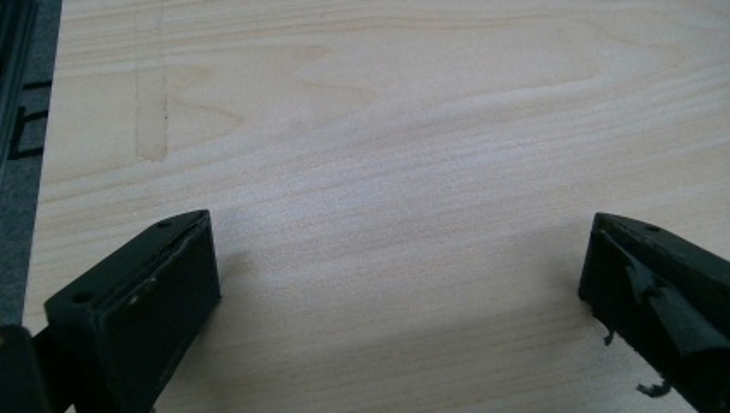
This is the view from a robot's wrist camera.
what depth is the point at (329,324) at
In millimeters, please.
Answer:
94 mm.
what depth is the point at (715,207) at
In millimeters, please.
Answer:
105 mm.
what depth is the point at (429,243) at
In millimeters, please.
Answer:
101 mm.
